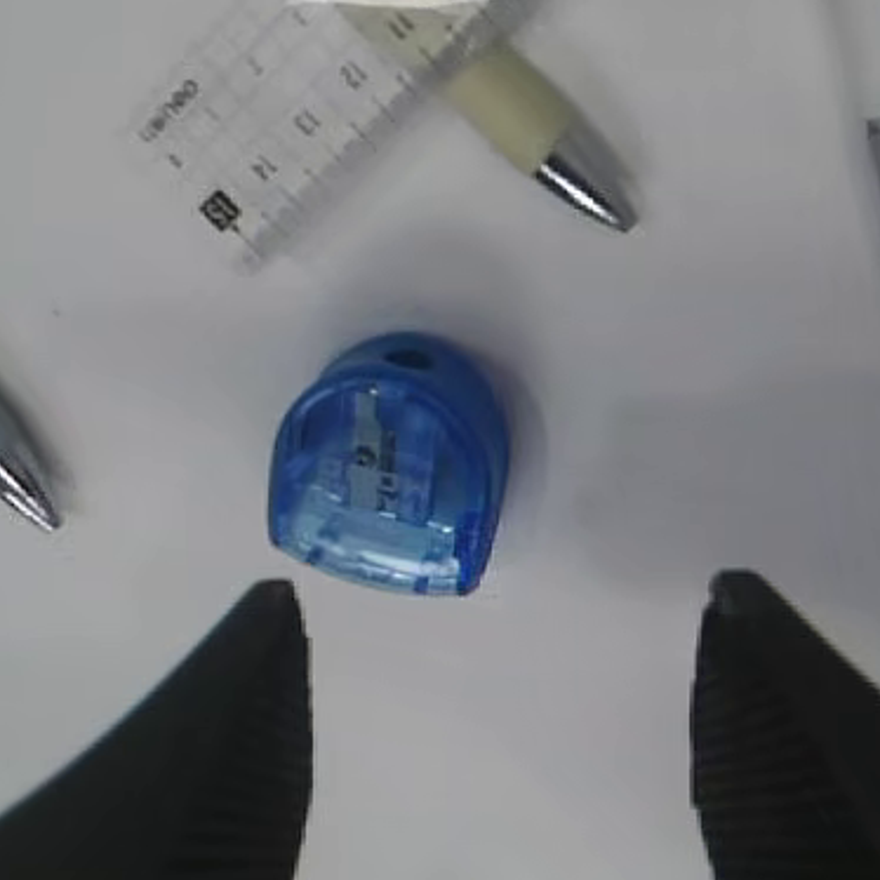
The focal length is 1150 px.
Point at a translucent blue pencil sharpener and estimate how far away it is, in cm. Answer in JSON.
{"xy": [391, 457], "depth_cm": 17.9}
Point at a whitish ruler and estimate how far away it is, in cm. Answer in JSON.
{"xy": [281, 100], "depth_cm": 16.9}
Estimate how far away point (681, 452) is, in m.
0.188
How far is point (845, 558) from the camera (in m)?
0.189
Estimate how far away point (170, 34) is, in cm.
18.0
